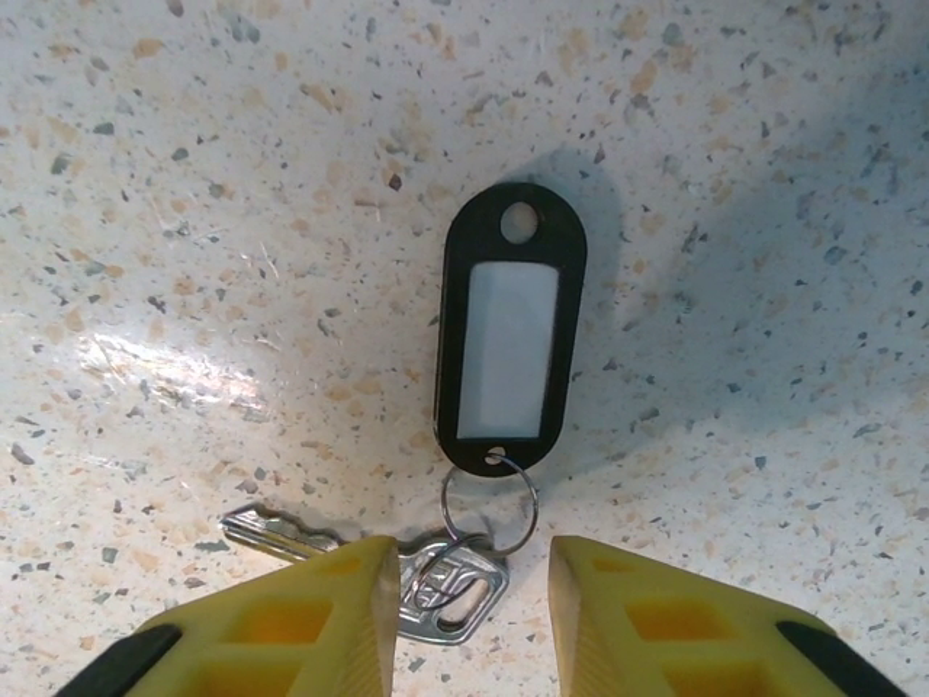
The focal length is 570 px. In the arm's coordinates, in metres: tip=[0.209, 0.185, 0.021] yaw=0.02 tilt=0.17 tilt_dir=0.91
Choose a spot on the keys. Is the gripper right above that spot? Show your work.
Keys: at (443, 578)
Spot straight below the gripper: (467, 519)
Gap right in the image ~ -0.005 m
Gap up in the image ~ -0.013 m
Image right, in the arm's axes = (cos(yaw), sin(yaw)) = (cos(0.02), sin(0.02)) = (1.000, 0.020)
Image up, in the arm's axes = (-sin(yaw), cos(yaw)) = (-0.020, 1.000)
Move = gap right * image right + gap up * image up = -0.005 * (1.000, 0.020) + (-0.013) * (-0.020, 1.000) = (-0.005, -0.013) m
Goal = tip + move = (0.209, 0.185) + (-0.005, -0.013) = (0.204, 0.172) m
Distance to move = sqrt((-0.005)**2 + (-0.013)**2) = 0.014 m
Lined up (within 0.02 m)? 0.014 < 0.02, so yes
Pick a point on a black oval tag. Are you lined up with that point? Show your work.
Black oval tag: at (511, 341)
Spot straight below the gripper: (467, 519)
Gap right in the image ~ 0.008 m
Gap up in the image ~ 0.034 m
Image right, in the arm's axes = (cos(yaw), sin(yaw)) = (cos(0.02), sin(0.02)) = (1.000, 0.020)
Image up, in the arm's axes = (-sin(yaw), cos(yaw)) = (-0.020, 1.000)
Move = gap right * image right + gap up * image up = 0.008 * (1.000, 0.020) + 0.034 * (-0.020, 1.000) = (0.007, 0.034) m
Goal = tip + move = (0.209, 0.185) + (0.007, 0.034) = (0.216, 0.219) m
Distance to move = sqrt(0.007**2 + 0.034**2) = 0.035 m
Lined up (within 0.02 m)? 0.035 >= 0.02, so no
